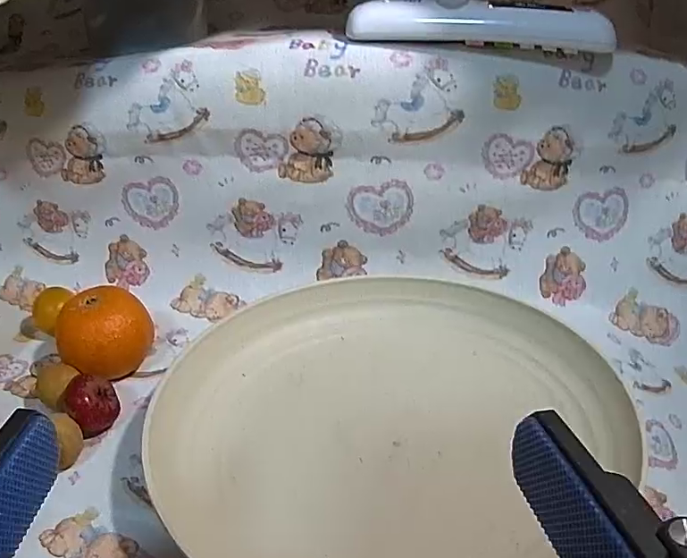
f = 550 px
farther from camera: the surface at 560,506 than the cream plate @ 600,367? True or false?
False.
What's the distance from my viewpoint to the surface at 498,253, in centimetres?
31.0 cm.
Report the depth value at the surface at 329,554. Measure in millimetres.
172 mm.
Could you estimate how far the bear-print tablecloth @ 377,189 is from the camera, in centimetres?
29.4 cm.
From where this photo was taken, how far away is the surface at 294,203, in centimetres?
30.0 cm.
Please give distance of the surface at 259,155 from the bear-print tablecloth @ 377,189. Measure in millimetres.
66 mm.
